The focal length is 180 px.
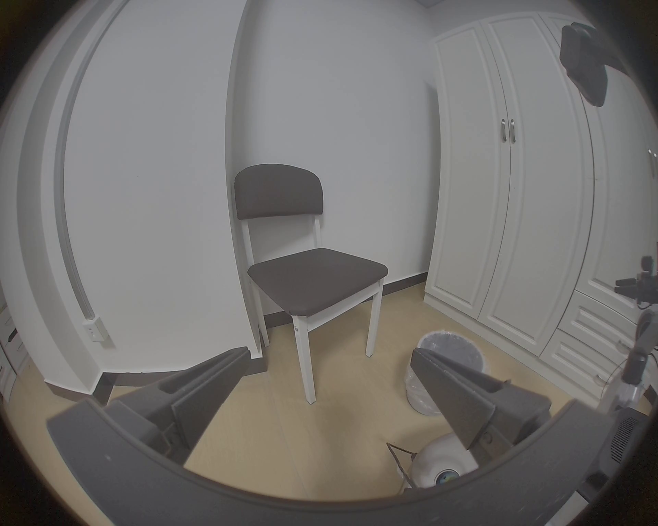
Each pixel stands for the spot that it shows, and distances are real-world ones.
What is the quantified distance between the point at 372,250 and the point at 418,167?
0.665 metres

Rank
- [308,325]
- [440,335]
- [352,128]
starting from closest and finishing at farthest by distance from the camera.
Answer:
[308,325]
[440,335]
[352,128]

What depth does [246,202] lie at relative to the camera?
56.5cm

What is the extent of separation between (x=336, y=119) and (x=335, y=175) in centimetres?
29.2

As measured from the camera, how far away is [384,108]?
797 millimetres

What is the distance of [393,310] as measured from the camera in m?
1.090

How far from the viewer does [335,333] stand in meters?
0.897

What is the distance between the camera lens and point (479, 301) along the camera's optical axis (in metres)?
0.761

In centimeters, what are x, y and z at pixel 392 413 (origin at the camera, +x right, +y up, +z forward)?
(22.4, -52.4, 47.8)

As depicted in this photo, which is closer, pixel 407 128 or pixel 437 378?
pixel 437 378

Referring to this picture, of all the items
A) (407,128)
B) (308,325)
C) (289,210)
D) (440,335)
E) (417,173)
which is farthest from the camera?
(417,173)

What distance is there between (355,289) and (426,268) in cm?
122.1

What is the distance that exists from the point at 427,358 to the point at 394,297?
1.262 m

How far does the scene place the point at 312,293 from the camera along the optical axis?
432mm

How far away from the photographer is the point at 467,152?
66.8 centimetres

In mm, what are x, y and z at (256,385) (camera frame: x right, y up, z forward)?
(-289, -488, 589)

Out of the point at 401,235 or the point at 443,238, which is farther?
the point at 401,235

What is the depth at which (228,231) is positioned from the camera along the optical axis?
0.460 metres

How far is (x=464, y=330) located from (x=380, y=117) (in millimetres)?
1322

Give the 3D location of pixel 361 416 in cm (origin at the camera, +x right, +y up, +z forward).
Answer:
(11.1, -52.4, 47.8)

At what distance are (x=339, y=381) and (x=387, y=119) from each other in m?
1.363

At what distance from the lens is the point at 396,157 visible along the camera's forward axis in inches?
36.92

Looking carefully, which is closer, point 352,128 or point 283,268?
point 283,268
